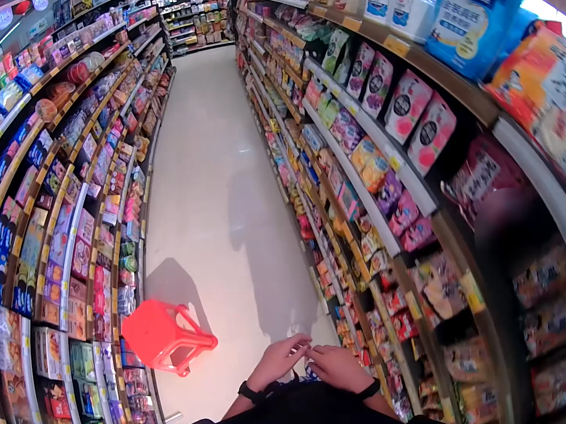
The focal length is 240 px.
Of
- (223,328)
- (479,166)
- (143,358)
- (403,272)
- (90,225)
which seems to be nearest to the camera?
(479,166)

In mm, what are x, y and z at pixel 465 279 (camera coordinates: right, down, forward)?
(396, 147, 390)

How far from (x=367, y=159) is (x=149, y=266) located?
71.67 inches

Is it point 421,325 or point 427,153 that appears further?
point 421,325

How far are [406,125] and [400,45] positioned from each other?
0.218 m

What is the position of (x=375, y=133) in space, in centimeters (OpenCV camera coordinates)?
(27.0, -23.0, 63.3)

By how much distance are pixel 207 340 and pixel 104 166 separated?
1434 mm

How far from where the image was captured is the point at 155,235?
6.350 ft

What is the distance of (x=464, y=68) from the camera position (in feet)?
0.936

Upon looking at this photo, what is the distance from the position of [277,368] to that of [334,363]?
0.388ft

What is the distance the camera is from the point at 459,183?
46.1 centimetres

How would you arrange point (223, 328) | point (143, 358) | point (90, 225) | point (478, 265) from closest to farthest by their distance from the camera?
point (478, 265) → point (143, 358) → point (90, 225) → point (223, 328)

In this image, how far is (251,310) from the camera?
1522 mm

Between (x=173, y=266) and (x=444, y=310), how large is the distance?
1814 mm

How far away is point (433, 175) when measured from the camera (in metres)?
0.499

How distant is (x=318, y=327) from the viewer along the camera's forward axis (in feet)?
4.734

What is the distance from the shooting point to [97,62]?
3.862 ft

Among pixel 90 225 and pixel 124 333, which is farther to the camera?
pixel 90 225

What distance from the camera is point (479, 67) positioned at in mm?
264

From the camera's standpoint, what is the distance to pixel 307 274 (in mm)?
1624

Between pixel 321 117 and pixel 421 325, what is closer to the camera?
pixel 421 325

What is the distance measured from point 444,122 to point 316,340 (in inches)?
54.55

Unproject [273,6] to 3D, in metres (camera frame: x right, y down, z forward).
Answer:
(-0.069, -1.574, 1.327)
